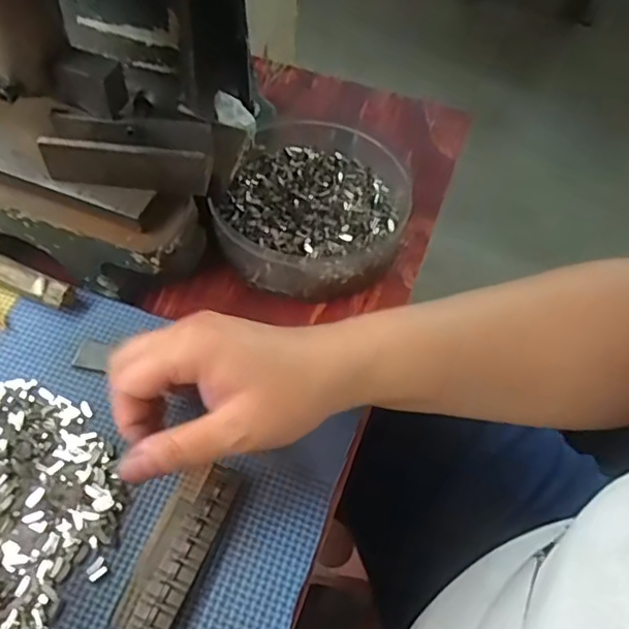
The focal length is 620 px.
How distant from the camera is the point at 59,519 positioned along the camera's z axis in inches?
12.28

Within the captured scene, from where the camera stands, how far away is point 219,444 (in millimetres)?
281

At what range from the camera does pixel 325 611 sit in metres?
1.018

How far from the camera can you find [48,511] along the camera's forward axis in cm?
31.2

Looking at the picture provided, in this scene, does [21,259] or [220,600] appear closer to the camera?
[220,600]

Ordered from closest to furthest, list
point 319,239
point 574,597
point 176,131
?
point 574,597
point 176,131
point 319,239

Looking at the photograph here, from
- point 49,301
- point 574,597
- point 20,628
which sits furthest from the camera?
point 49,301

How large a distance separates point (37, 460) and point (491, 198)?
1779 mm

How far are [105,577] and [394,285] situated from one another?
0.257 metres

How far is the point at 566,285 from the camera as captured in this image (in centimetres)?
36.5

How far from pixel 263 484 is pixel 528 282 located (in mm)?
193

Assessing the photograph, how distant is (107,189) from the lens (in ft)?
1.136

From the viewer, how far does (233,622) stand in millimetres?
300

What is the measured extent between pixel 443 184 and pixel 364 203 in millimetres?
85

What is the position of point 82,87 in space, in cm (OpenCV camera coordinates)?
(-13.0, -12.6, 33.8)

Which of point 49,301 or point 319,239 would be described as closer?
point 49,301

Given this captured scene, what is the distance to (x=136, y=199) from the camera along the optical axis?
0.344 metres

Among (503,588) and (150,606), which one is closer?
(150,606)

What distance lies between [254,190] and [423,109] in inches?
7.27

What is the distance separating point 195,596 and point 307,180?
0.291 metres

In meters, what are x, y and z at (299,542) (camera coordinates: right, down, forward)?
(-0.009, 0.121, 0.325)

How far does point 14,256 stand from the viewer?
391 millimetres

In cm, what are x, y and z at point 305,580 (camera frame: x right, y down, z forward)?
(-0.5, 13.8, 31.7)
